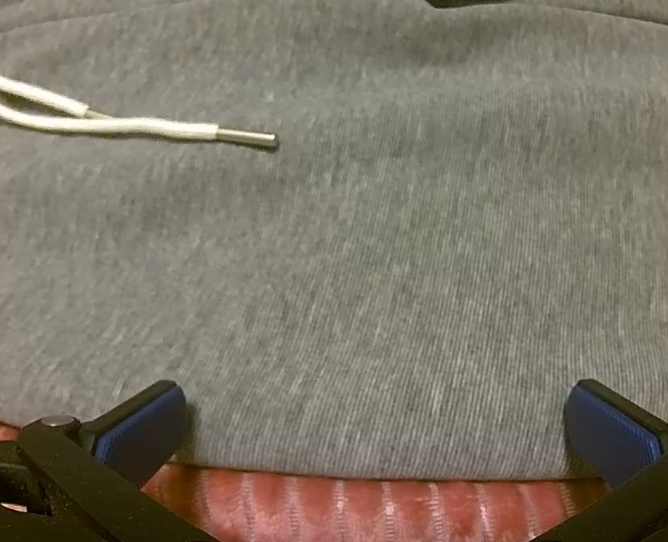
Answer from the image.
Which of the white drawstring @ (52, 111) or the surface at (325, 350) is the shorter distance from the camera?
surface at (325, 350)

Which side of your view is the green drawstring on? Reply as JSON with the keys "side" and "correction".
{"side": "left", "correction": "The drawstring is white, not green."}

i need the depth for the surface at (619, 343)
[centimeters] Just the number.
18.1

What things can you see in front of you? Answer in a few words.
Grey garment, white drawstring ends, reddish ribbed surface, gripper fingers

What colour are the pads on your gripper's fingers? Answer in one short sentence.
The pads are blue.

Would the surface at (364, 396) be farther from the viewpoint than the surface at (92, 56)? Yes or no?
No.

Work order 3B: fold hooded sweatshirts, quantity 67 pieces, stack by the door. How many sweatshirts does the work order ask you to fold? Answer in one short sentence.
The work order asks for 67 pieces.

